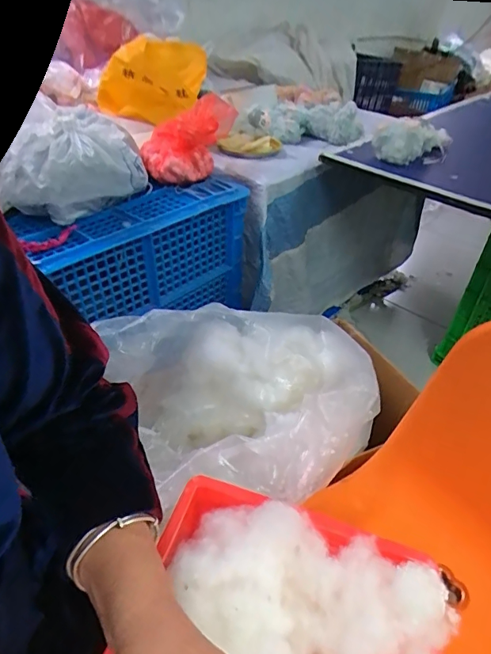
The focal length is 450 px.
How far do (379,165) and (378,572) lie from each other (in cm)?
66.0

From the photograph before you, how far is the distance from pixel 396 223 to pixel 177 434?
895 mm

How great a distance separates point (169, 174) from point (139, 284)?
19.6 cm

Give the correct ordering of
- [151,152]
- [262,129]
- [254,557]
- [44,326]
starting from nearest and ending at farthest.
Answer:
[44,326] → [254,557] → [151,152] → [262,129]

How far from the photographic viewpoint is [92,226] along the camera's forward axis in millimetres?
666

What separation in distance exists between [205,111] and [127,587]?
718mm

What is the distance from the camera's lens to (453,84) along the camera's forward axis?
1868 millimetres

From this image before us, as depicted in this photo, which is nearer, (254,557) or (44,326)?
(44,326)

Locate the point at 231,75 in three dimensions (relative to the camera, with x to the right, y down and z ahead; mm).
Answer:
(-40, -717, 1274)

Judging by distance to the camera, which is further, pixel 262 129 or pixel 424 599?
pixel 262 129

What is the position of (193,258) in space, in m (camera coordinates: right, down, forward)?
(-0.090, -0.119, 0.777)

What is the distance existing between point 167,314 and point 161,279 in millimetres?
139

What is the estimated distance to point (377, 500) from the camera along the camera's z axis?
1.898 ft

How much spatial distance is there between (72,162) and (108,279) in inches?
6.59

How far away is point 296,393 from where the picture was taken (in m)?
0.69

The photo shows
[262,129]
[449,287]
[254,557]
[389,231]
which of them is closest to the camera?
[254,557]

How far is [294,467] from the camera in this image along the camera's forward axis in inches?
22.04

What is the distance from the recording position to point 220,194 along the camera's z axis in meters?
0.77

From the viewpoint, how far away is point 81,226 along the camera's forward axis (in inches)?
26.04

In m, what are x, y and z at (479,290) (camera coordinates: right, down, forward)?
(0.588, -0.092, 1.122)

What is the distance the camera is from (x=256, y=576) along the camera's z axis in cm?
35.9

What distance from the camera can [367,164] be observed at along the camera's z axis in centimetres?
80.8

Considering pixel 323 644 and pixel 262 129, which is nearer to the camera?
pixel 323 644
